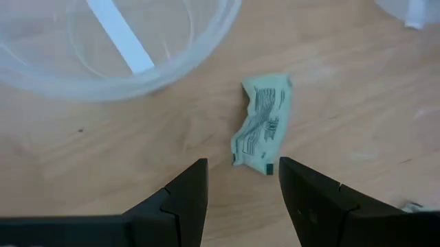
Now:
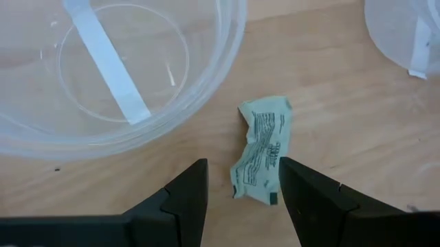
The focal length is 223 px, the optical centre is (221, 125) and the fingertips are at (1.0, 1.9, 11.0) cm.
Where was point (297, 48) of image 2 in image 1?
[296, 5]
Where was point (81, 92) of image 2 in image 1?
[93, 57]
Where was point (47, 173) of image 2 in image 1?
[73, 135]
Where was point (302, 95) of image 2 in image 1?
[301, 51]
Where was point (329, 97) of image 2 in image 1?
[328, 52]
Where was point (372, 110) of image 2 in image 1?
[369, 63]
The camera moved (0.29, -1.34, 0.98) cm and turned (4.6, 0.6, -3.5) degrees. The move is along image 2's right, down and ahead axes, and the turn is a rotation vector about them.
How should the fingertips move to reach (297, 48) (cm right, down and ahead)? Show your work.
Same point in image 1: (296, 5)
Lens distortion: small
Without the rotation = (296, 5) rotated by (-4.6, -0.6, 3.5) degrees = (297, 32)
Disparity in y = 32 − 48 = -16 px
Pixels from centre = 32 − 125 = -93 px
Depth = (focal length × move down − pixels from centre × move ahead) / disparity = (223 × (-1.34) − (-93) × 0.98) / (-16) = (-298.82 − (-91.14)) / (-16) = -207.68 / (-16) = 13.0 cm
Right of the camera = (x − centre x) × depth / focal length = (297 − 221) × 13.0 / 223 = 4.4 cm
Down from the camera = (y − centre y) × depth / focal length = (48 − 125) × 13.0 / 223 = -4.5 cm
From the fingertips = (right, down, depth) − fingertips = (4.4, -4.5, 13.0) − (1.0, 1.9, 11.0) = (3.4, -6.4, 2.0) cm
Between the fingers? no
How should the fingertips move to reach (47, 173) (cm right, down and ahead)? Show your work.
Same point in image 1: (73, 135)
Lens distortion: small
Without the rotation = (73, 135) rotated by (-4.6, -0.6, 3.5) degrees = (68, 144)
Disparity in y = 144 − 173 = -29 px
Pixels from centre = 144 − 125 = 19 px
Depth = (focal length × move down − pixels from centre × move ahead) / disparity = (223 × (-1.34) − 19 × 0.98) / (-29) = (-298.82 − 18.62) / (-29) = -317.44 / (-29) = 10.9 cm
Right of the camera = (x − centre x) × depth / focal length = (47 − 221) × 10.9 / 223 = -8.5 cm
Down from the camera = (y − centre y) × depth / focal length = (173 − 125) × 10.9 / 223 = 2.3 cm
From the fingertips = (right, down, depth) − fingertips = (-8.5, 2.3, 10.9) − (1.0, 1.9, 11.0) = (-9.5, 0.4, -0.1) cm
Between the fingers? no
